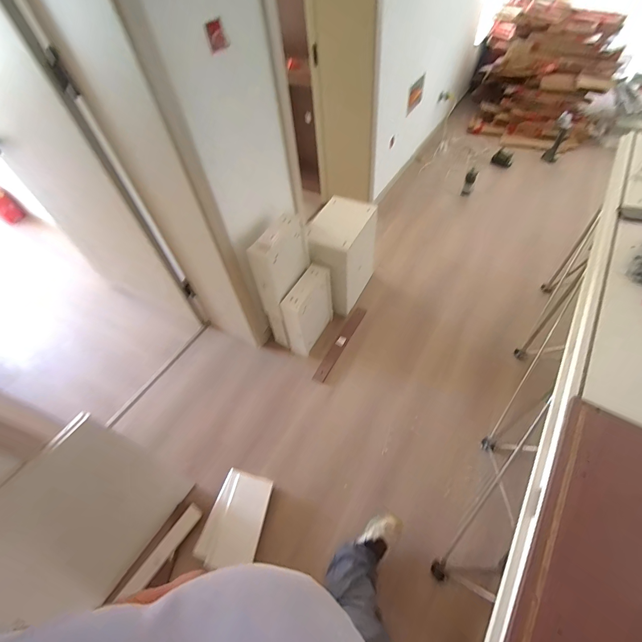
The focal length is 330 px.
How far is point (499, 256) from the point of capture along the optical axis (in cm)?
223.4

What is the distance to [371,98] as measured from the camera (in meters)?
2.116

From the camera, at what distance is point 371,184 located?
8.121 feet

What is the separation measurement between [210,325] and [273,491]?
1.013 m

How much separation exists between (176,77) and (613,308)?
140.7 cm

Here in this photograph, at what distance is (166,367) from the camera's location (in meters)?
1.909

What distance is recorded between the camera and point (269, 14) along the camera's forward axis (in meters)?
1.161

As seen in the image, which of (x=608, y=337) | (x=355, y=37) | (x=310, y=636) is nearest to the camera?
(x=310, y=636)

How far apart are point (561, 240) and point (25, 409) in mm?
3247

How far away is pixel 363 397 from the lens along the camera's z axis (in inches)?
62.94

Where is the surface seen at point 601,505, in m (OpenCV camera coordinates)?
(0.666, 0.439, 0.786)

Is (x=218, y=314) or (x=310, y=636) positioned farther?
(x=218, y=314)

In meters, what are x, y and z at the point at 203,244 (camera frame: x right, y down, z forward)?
(-0.614, -0.396, 1.723)

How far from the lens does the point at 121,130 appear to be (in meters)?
1.283

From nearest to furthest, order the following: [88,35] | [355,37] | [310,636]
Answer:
[310,636]
[88,35]
[355,37]

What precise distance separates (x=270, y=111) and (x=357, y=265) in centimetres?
84.4

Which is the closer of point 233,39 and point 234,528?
point 233,39

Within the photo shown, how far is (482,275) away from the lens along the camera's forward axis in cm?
205.7

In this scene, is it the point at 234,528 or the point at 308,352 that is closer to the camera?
the point at 234,528

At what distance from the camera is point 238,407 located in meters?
1.732

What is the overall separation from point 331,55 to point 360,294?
1481 mm

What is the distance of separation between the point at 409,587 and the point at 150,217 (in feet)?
6.176

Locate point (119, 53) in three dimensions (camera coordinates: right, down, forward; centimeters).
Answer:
(-68.2, -90.6, 112.2)
